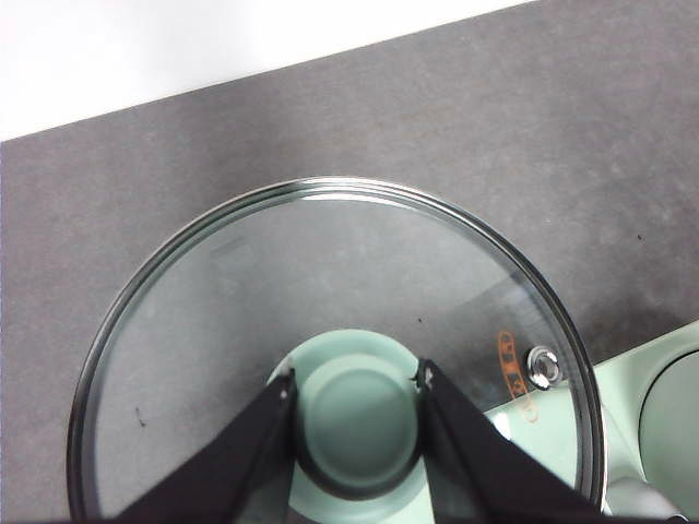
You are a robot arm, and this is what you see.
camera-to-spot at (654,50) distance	54.8 centimeters.
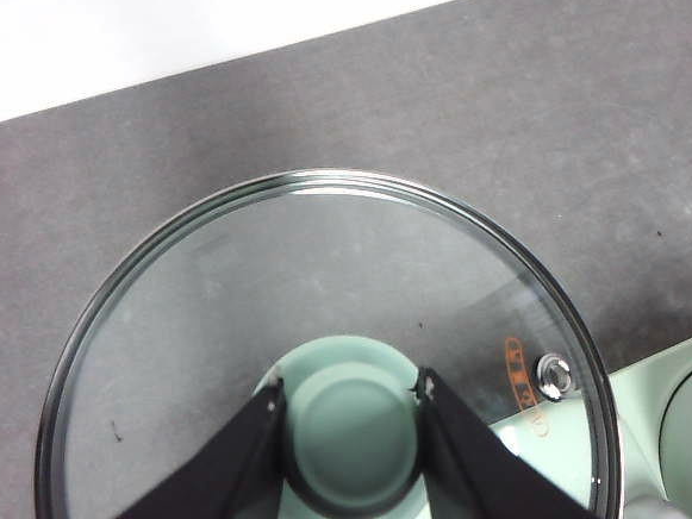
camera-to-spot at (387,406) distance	10.8 centimeters.
